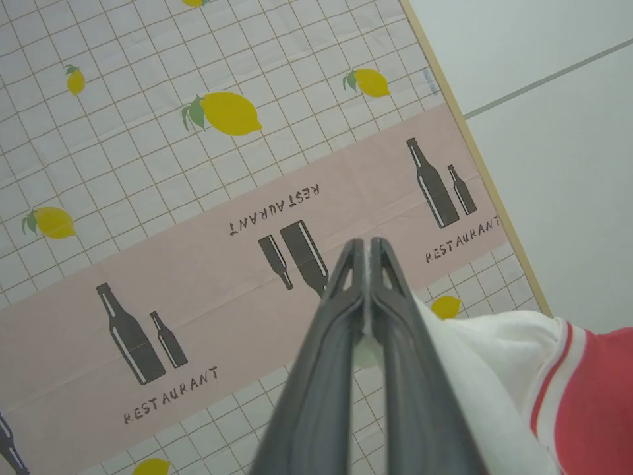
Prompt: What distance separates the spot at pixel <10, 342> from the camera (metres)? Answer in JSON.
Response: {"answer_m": 0.563}

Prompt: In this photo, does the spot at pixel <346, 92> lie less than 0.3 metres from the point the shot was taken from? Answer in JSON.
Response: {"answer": false}

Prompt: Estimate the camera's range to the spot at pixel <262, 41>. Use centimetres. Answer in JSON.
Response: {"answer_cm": 55.6}

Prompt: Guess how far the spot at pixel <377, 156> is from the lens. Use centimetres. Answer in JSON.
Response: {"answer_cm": 56.9}

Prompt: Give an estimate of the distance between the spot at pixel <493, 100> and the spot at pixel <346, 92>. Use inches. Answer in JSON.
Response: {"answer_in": 14.3}

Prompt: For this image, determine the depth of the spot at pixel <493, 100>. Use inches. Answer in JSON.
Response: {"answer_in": 26.2}

